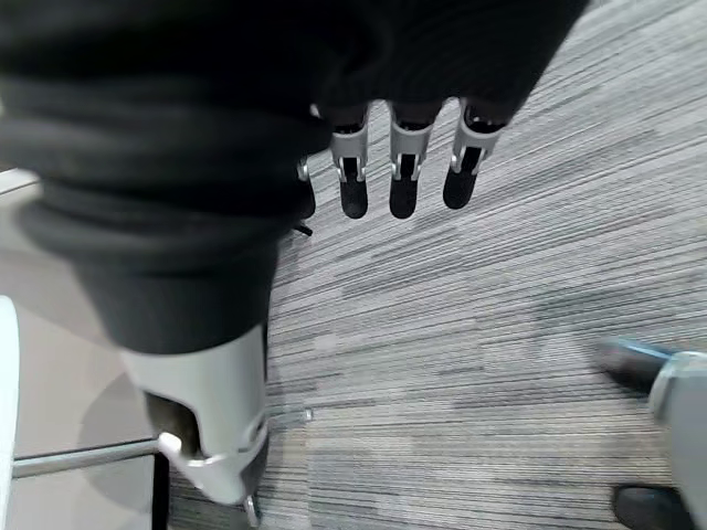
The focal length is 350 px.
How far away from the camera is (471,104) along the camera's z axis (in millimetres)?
84

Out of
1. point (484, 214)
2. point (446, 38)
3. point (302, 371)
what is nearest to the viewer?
point (446, 38)

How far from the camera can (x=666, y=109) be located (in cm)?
52.8

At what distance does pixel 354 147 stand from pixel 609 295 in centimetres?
55.9

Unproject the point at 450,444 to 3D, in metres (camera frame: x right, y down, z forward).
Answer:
(0.199, 0.291, 0.616)

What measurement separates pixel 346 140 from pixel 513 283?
55.9cm

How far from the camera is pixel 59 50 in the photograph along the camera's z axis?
1.68 inches

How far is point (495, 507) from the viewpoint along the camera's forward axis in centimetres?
56.1

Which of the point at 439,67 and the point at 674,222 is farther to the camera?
the point at 674,222

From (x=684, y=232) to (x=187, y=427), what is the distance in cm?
67.4

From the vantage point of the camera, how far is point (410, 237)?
73.7cm

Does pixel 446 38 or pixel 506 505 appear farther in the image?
pixel 506 505

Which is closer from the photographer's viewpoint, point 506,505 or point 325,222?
point 506,505

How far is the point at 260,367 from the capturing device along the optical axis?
0.082 metres

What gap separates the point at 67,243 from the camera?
0.058 m

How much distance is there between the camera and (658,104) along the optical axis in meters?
0.535

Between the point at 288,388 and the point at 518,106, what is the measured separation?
84.6 cm

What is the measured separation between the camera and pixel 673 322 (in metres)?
0.478

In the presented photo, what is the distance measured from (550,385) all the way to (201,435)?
0.608 meters

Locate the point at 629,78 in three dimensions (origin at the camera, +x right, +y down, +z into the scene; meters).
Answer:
(0.479, -0.332, 0.567)

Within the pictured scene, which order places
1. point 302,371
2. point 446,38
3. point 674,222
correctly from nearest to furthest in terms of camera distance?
point 446,38 < point 674,222 < point 302,371

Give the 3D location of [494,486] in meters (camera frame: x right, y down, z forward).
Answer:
(0.255, 0.337, 0.567)
